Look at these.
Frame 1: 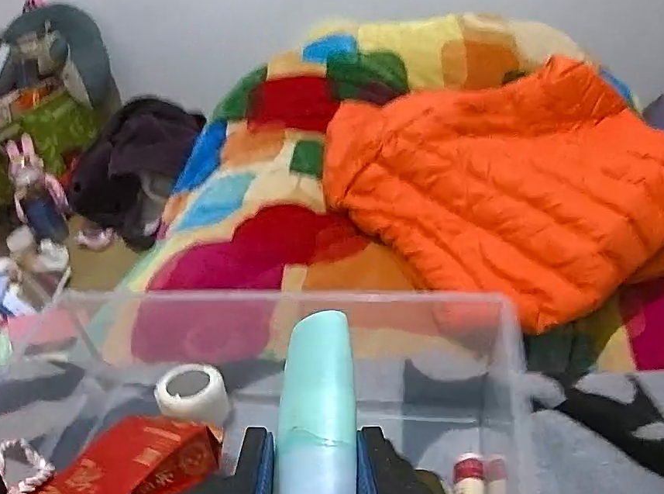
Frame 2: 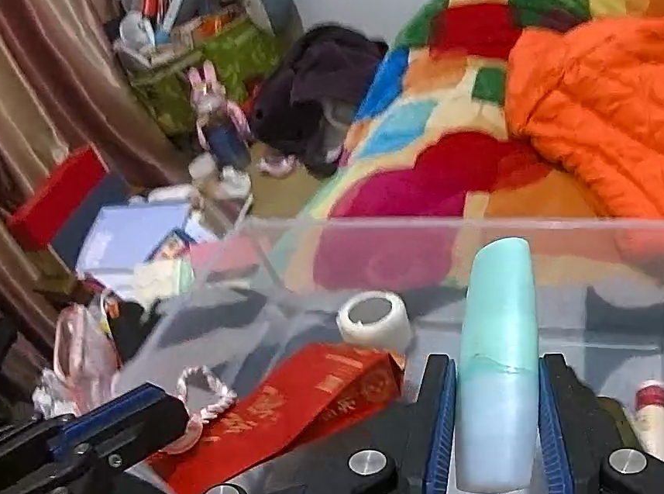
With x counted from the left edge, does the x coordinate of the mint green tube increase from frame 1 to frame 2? Yes
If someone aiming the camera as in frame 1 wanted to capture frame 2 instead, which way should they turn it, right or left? Left
